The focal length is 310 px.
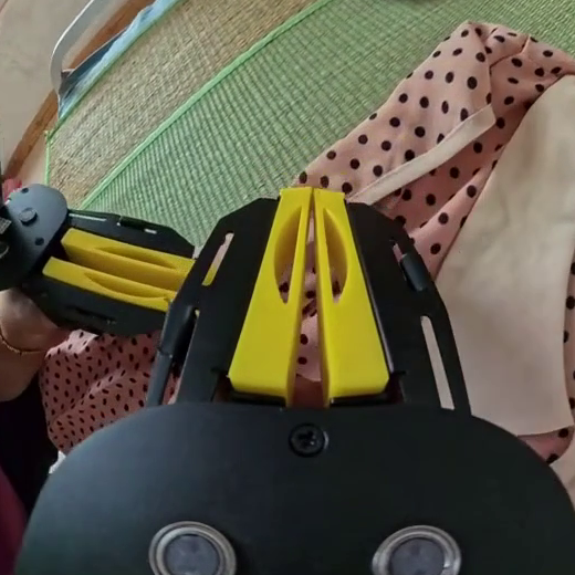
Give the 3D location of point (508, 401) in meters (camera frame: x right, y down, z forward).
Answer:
(0.116, 0.070, 0.142)

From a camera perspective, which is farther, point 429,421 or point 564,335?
point 564,335

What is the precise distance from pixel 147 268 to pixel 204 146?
16.1 cm

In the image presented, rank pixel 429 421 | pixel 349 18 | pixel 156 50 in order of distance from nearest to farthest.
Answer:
pixel 429 421 → pixel 349 18 → pixel 156 50

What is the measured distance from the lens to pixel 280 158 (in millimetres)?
226

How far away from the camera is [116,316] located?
5.75 inches

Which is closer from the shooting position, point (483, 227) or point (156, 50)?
point (483, 227)

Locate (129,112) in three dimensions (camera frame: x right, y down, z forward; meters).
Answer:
(-0.224, -0.225, 0.348)

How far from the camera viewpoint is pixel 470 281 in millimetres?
156

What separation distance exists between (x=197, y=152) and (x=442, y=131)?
22.2cm

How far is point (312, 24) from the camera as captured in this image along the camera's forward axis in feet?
0.720

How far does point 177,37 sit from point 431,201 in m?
0.419

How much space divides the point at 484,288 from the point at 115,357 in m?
0.316

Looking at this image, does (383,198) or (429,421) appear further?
(383,198)

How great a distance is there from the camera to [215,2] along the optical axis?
299 millimetres

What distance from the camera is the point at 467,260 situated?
15.7 centimetres

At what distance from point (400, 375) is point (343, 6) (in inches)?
12.29

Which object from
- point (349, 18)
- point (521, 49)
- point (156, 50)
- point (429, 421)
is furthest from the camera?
point (156, 50)

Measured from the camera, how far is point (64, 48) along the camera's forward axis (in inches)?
15.99

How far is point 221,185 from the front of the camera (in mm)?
252

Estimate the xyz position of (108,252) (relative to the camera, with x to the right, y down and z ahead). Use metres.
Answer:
(-0.101, -0.015, 0.161)

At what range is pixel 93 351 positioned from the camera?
0.954 feet

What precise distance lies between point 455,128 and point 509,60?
6.5 cm
